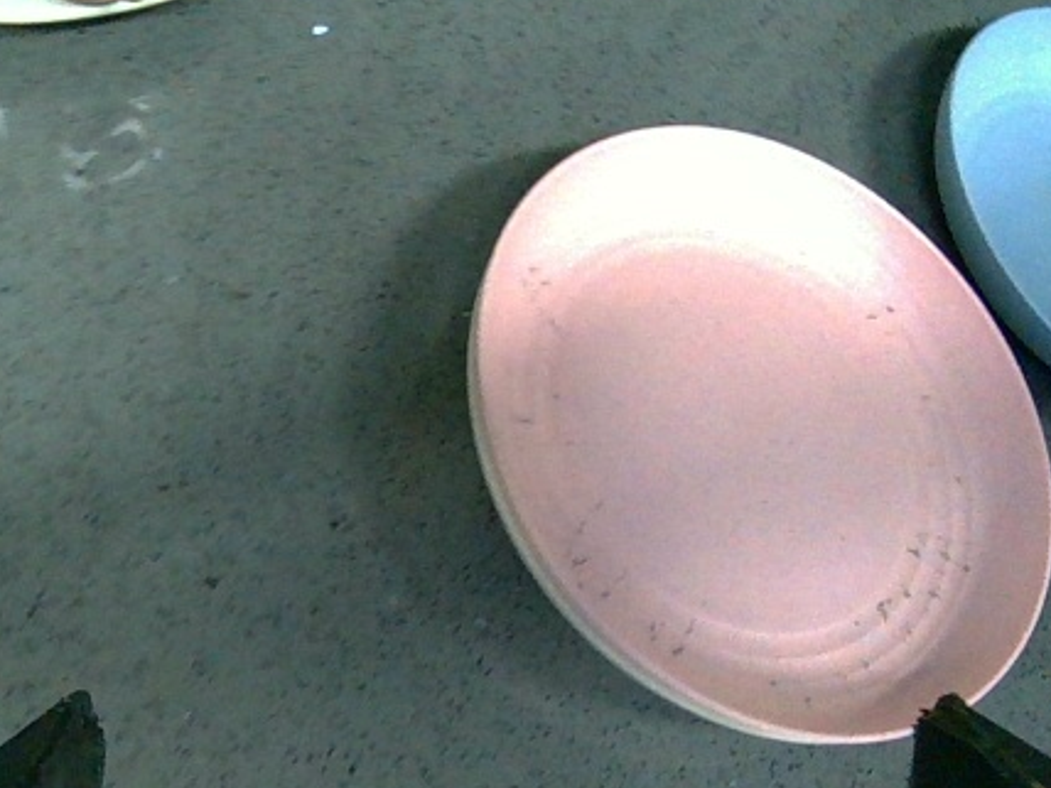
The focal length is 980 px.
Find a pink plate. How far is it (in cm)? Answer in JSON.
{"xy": [762, 433], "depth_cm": 34.2}
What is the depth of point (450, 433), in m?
0.319
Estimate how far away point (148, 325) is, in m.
0.303
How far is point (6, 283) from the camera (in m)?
0.295
